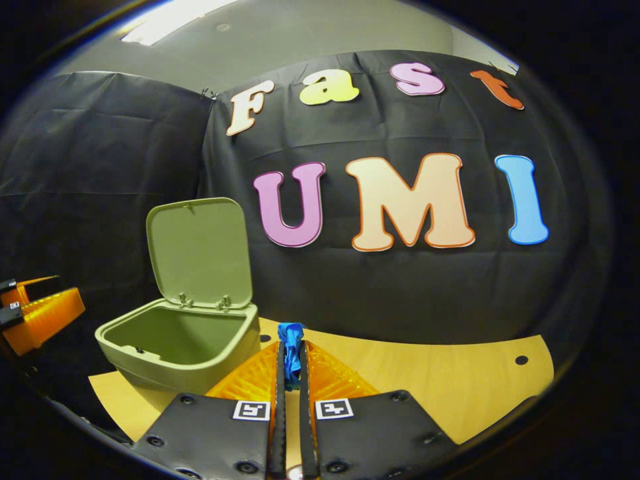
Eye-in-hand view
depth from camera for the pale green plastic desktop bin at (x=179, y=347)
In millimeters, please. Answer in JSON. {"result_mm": 317}
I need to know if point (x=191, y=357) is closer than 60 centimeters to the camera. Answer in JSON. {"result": true}
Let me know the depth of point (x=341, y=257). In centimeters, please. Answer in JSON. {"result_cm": 67.8}
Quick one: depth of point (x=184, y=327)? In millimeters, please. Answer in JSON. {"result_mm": 322}
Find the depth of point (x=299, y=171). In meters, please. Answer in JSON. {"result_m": 0.723}
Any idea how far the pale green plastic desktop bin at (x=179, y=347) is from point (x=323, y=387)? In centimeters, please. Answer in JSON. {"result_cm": 40.2}
